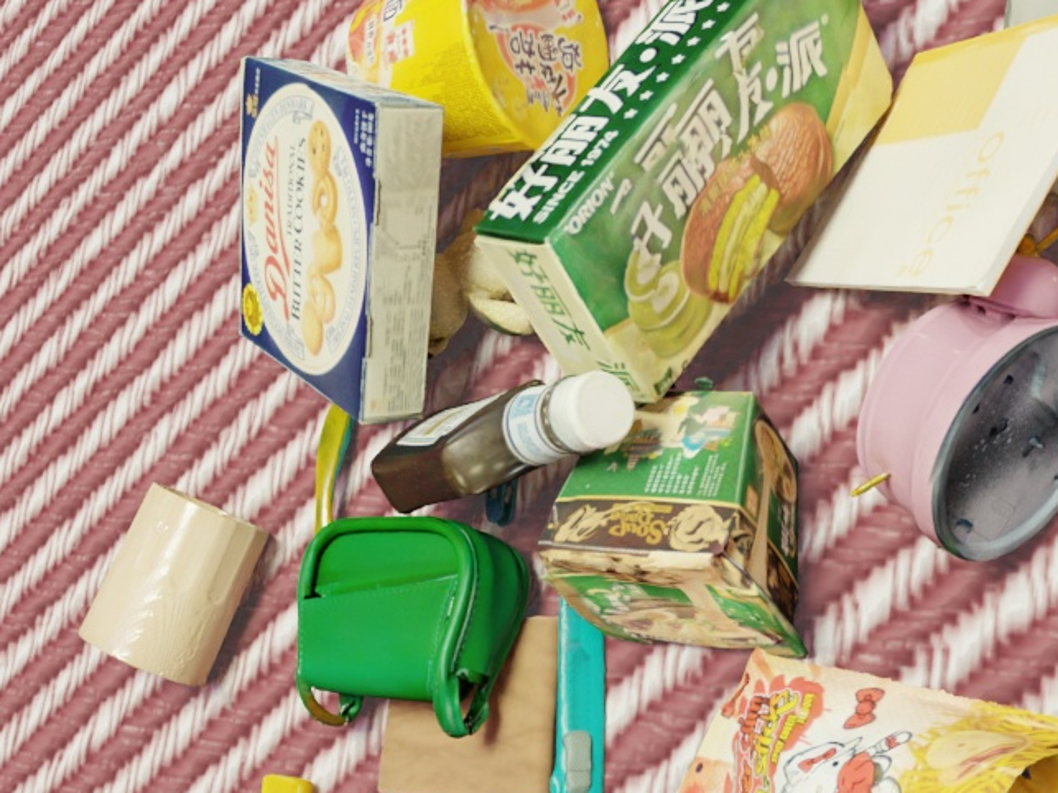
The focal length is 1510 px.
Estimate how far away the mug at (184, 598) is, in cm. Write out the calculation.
Edge pixels: (210, 504), (136, 669)
Actual size ≈ 11.4 cm
Size in pixels = √((210 - 136)² + (669 - 504)²) = 181 px
Depth = focal length × actual size / size in pixels = 1510 × 11.4 / 181 = 95.1 cm
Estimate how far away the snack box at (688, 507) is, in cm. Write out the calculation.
Edge pixels: (537, 542), (798, 540)
Actual size ≈ 13.2 cm
Size in pixels = √((798 - 537)² + (542 - 540)²) = 261 px
Depth = focal length × actual size / size in pixels = 1510 × 13.2 / 261 = 76.4 cm
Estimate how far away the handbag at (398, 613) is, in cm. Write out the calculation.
Edge pixels: (297, 605), (527, 605)
Actual size ≈ 12.8 cm
Size in pixels = 527 - 297 = 230 px
Depth = focal length × actual size / size in pixels = 1510 × 12.8 / 230 = 84.0 cm
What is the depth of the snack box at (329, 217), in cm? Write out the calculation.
Edge pixels: (347, 76), (329, 400)
Actual size ≈ 19.2 cm
Size in pixels = √((347 - 329)² + (400 - 76)²) = 324 px
Depth = focal length × actual size / size in pixels = 1510 × 19.2 / 324 = 89.5 cm
